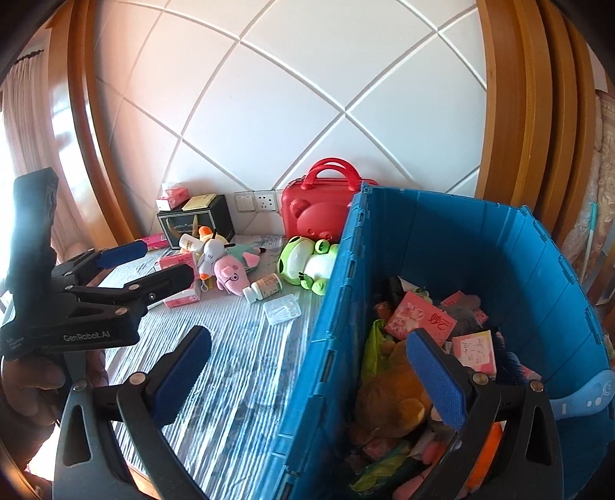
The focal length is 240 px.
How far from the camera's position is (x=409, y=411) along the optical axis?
203mm

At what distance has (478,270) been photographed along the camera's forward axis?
1.579 ft

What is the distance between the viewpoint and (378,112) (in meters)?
0.572

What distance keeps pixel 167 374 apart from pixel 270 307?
559 mm

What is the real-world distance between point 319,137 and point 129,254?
2.107 ft

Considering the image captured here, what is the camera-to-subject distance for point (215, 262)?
654mm

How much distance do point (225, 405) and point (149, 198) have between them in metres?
0.977

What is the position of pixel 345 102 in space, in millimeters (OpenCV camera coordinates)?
(113, -467, 574)

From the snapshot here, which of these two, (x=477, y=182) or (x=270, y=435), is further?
(x=477, y=182)

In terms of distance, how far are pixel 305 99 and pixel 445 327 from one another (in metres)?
0.693

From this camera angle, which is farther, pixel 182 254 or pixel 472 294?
pixel 182 254

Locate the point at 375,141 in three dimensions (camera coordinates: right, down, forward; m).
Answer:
(0.209, -0.366, 0.634)

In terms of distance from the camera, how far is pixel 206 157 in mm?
761

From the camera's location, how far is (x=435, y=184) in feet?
2.210

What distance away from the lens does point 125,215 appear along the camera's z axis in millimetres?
887

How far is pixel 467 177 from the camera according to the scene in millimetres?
623

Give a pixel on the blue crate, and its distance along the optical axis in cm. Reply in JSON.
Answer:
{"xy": [500, 261], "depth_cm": 43.2}

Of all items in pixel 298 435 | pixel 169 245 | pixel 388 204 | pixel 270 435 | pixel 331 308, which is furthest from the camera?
pixel 169 245

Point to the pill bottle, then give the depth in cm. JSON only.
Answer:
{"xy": [263, 287], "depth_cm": 62.9}
